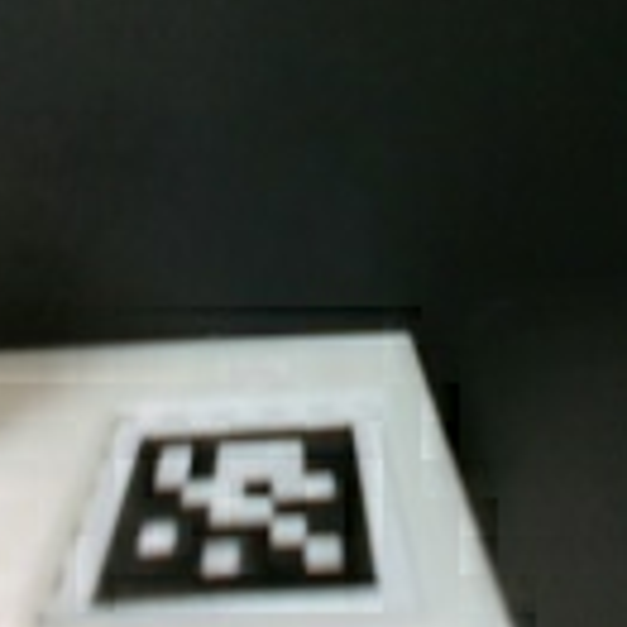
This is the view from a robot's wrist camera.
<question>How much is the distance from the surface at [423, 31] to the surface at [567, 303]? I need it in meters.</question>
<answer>0.025 m.</answer>
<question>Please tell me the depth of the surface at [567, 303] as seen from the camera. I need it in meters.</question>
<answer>0.090 m.</answer>
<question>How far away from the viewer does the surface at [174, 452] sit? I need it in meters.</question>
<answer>0.071 m.</answer>
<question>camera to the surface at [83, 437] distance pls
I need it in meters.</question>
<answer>0.073 m.</answer>
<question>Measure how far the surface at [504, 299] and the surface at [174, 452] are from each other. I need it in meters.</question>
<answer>0.041 m.</answer>
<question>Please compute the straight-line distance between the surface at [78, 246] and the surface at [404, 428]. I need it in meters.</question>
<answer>0.039 m.</answer>
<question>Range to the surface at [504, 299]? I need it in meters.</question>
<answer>0.089 m.</answer>
